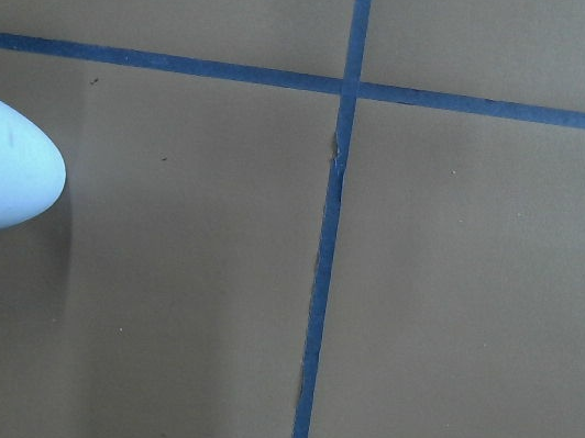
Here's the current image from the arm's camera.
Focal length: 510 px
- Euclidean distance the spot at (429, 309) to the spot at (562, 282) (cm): 8.7
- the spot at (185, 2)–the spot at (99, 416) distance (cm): 27.0
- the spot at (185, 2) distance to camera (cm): 32.0
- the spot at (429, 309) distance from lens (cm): 32.6
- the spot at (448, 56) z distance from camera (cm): 32.3
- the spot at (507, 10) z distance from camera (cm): 32.2
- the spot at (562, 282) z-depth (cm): 32.7
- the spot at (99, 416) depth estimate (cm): 32.6
